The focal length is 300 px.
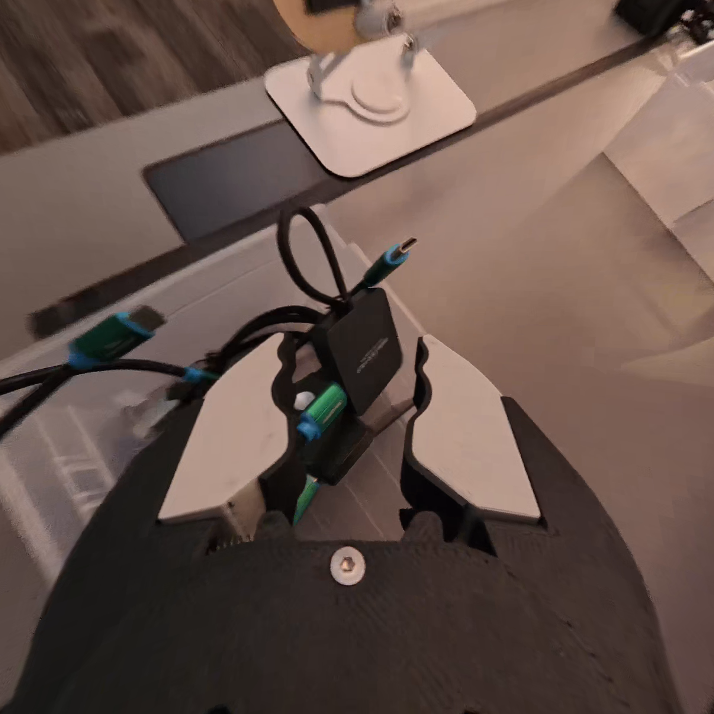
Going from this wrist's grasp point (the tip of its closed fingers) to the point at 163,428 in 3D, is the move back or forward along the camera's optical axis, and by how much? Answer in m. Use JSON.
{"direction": "forward", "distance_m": 0.090}

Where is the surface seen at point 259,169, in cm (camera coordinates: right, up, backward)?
(-10.3, 19.8, -31.6)

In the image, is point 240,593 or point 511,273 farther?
point 511,273

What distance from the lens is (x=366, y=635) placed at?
0.04m

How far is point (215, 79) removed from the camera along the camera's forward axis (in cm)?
123.0

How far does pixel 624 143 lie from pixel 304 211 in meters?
0.49

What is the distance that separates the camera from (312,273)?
9.15 inches

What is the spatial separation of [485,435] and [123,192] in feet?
1.23

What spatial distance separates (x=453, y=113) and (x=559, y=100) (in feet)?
0.57

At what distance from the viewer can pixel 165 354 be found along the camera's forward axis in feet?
0.77

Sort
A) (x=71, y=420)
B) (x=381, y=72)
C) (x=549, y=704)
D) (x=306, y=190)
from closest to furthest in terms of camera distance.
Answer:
(x=549, y=704), (x=71, y=420), (x=306, y=190), (x=381, y=72)

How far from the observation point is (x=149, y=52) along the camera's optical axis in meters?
1.22

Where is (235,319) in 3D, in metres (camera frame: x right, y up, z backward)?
(-0.100, 0.031, -0.249)

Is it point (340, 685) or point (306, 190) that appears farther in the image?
point (306, 190)

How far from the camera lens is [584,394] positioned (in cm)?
31.1

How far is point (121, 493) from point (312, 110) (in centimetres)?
41.5

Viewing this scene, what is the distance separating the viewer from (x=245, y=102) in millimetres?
335

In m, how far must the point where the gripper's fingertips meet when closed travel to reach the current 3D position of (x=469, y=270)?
0.23

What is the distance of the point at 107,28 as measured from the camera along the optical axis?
121.5 centimetres

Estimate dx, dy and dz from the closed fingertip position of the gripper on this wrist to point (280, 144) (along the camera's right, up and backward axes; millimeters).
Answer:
(-84, 223, -184)

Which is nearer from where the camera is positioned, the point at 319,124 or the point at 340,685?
the point at 340,685

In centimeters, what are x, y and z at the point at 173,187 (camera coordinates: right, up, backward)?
(-18.1, 16.7, -29.6)

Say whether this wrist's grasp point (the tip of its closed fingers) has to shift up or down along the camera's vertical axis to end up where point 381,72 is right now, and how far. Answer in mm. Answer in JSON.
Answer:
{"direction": "up", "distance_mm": 338}

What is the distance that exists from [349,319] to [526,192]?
342 millimetres

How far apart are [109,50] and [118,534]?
76.06 inches

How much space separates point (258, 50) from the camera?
4.265ft

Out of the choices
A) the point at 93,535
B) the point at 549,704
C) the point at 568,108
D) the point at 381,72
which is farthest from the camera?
the point at 568,108
